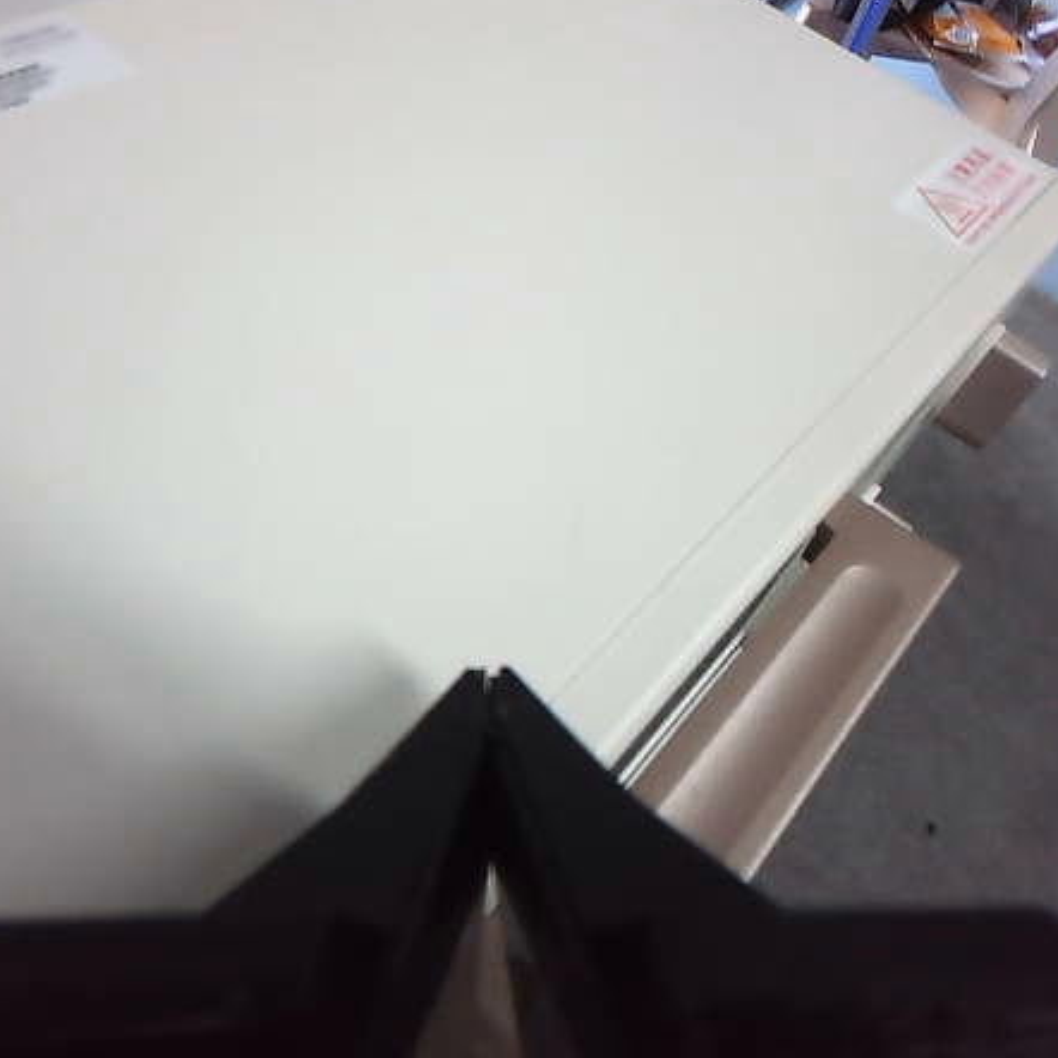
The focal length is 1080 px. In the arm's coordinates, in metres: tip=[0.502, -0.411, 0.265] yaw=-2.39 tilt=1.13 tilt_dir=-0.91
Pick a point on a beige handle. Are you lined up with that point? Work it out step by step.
Beige handle: at (752, 745)
Going straight down, the gripper lands at: (450, 879)
Gap right in the picture ≈ 0.053 m
Gap up in the picture ≈ 0.032 m
Picture right, in the arm's axes = (cos(yaw), sin(yaw)) = (cos(-2.39), sin(-2.39)) = (-0.731, -0.683)
Picture up, in the arm's axes = (-sin(yaw), cos(yaw)) = (0.683, -0.731)
Move = gap right * picture right + gap up * picture up = 0.053 * (-0.731, -0.683) + 0.032 * (0.683, -0.731) = (-0.017, -0.060) m
Goal = tip + move = (0.502, -0.411) + (-0.017, -0.060) = (0.485, -0.471) m
Distance to move = sqrt((-0.017)^2 + (-0.060)^2) = 0.062 m
Lined up (within 0.02 m)? 0.062 >= 0.02, so no
